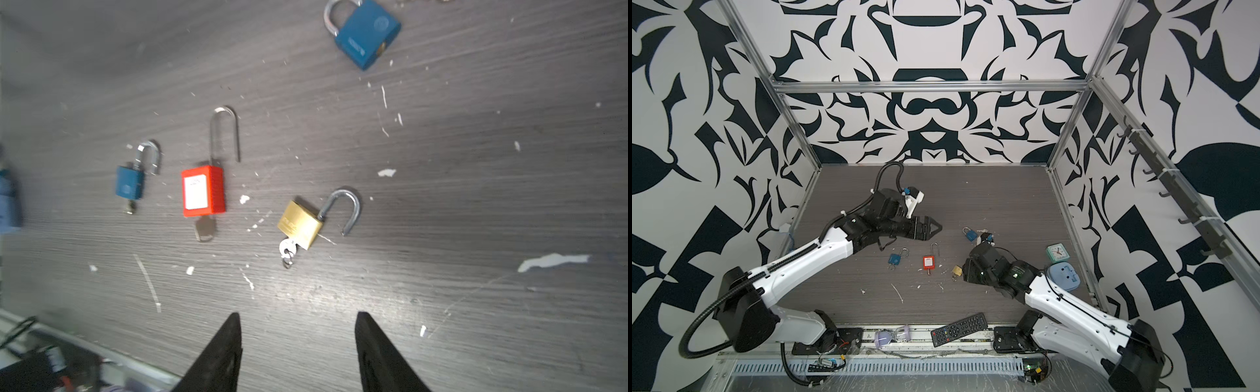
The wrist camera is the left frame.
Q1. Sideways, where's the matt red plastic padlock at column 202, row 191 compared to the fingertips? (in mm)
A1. Left: 93 mm

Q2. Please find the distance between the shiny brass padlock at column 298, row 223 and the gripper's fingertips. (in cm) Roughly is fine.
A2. 10 cm

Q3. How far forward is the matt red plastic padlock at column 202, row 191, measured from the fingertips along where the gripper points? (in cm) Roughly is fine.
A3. 14 cm

